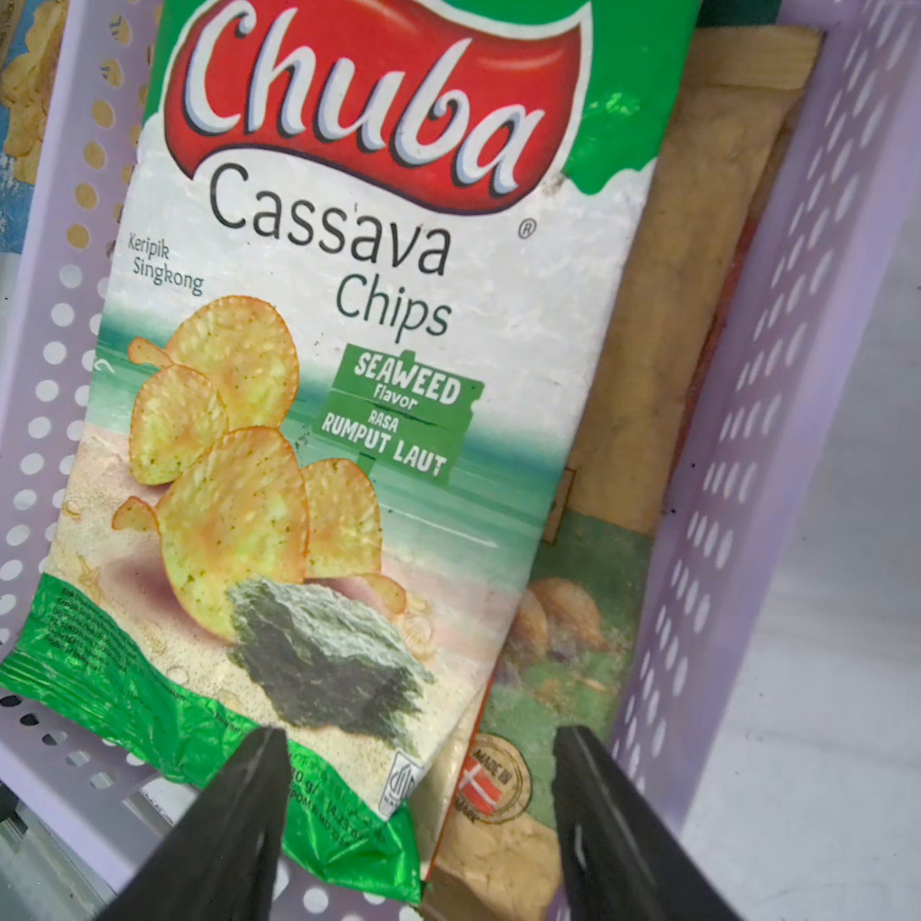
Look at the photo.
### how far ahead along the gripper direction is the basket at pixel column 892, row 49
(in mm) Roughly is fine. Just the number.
74

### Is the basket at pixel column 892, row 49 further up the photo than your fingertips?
yes

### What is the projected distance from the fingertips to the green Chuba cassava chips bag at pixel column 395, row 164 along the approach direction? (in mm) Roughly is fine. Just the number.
105

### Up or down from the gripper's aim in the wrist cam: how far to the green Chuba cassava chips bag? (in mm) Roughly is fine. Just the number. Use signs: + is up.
+93

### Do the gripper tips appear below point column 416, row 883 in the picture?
no

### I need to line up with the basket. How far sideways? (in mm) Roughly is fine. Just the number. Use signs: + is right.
+100

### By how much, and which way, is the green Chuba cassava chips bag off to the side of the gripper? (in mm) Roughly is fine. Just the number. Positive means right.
-8

